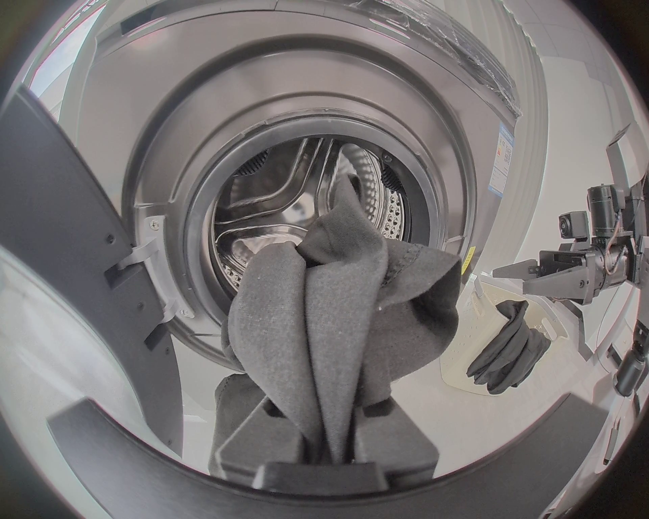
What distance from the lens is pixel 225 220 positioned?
41.3cm

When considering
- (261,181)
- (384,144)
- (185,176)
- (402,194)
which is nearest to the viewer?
(185,176)

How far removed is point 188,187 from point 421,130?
23.2 cm

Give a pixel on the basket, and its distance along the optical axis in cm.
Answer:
(474, 324), 41.3 cm

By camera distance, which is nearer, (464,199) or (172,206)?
(172,206)

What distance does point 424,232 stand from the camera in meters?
0.218

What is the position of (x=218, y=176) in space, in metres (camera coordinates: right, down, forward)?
(-0.089, -0.069, 0.125)

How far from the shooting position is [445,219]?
0.207 meters

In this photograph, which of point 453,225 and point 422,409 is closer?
point 453,225

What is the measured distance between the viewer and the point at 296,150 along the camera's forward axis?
38.0 cm

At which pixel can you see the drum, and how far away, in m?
[284, 203], 0.419 m

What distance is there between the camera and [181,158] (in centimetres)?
11.0

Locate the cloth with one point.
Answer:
(338, 303)

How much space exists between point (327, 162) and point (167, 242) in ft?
1.248

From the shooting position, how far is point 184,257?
0.150 meters

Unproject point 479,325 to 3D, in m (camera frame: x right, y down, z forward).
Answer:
(0.447, 0.191, 0.382)

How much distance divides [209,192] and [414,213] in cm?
24.0

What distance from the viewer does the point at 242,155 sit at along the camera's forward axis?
12.2 cm

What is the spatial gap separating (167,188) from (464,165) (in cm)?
32.4

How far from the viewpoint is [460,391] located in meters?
0.438
